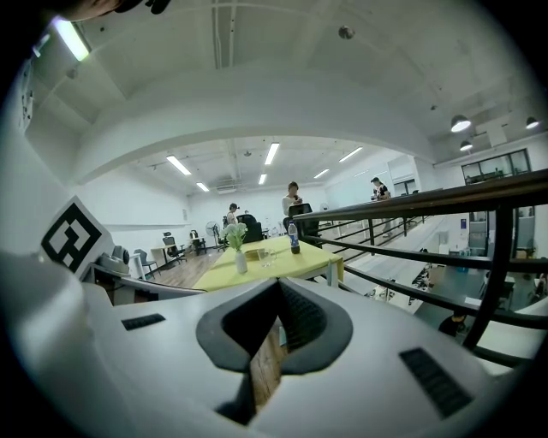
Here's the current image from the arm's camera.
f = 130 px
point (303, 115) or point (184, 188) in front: Point (303, 115).
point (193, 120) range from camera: 1.16 meters.
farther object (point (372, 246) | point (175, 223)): Point (175, 223).
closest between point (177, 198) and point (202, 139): Point (202, 139).
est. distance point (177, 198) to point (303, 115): 6.16 meters.
